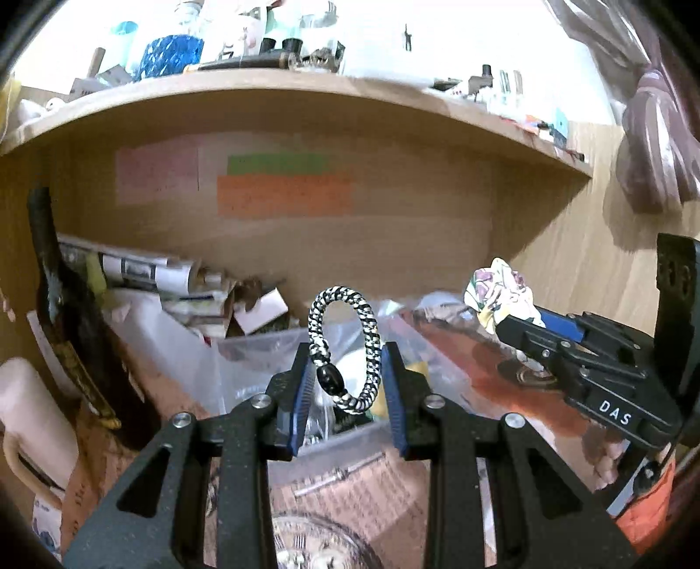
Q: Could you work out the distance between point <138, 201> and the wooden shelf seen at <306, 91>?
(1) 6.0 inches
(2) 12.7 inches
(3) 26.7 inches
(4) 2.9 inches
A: 2
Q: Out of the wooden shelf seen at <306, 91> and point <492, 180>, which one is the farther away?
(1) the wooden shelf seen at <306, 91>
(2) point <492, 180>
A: 2
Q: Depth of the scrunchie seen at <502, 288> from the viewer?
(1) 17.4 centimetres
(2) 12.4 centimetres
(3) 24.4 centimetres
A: 1
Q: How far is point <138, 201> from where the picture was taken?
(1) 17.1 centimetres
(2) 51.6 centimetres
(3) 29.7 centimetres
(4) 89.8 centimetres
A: 3
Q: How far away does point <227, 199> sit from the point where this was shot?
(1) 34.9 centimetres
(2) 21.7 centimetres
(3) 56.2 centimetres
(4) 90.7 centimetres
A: 1
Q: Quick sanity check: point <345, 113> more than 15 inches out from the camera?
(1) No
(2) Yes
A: 1
